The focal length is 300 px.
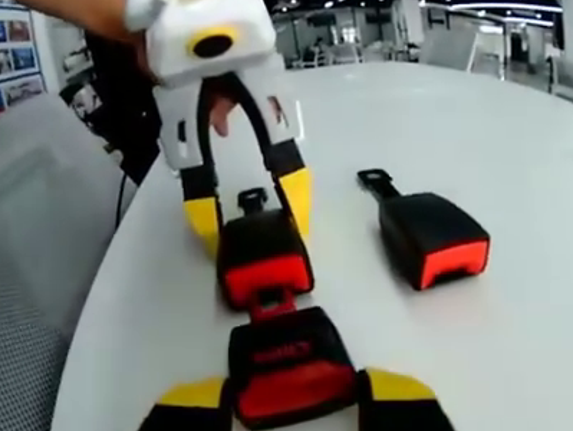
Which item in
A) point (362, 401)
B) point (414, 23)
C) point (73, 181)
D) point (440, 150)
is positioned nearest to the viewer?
point (362, 401)

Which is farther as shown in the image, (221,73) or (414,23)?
(414,23)

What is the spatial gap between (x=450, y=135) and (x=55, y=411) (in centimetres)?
49.1

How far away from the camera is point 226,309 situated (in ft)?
0.55

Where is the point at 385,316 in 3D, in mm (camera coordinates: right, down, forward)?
(52, 52, 145)

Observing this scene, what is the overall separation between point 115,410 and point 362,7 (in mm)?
7068

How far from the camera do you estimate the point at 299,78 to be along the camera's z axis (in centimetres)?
110.7

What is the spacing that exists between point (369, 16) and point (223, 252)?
692.2 cm

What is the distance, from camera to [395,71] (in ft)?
3.53

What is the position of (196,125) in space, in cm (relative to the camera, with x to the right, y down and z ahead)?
(-5.9, -6.0, 18.7)

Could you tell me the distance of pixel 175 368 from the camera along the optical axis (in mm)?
136

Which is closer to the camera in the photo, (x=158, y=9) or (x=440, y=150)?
(x=158, y=9)

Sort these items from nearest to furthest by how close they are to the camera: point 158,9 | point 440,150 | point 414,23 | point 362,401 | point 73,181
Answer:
point 362,401 → point 158,9 → point 73,181 → point 440,150 → point 414,23

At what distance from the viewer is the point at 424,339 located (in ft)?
0.42

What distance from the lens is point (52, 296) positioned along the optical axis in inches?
7.45

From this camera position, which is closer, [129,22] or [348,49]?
[129,22]

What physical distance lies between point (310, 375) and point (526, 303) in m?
0.13

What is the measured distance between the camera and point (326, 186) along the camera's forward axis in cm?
27.9

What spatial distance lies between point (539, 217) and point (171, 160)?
0.936 feet

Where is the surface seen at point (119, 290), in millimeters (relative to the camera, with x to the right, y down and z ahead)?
(-125, 54, 198)

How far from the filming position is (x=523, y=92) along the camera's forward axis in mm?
674

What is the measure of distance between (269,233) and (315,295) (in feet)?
0.14

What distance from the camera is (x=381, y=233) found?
0.20 meters
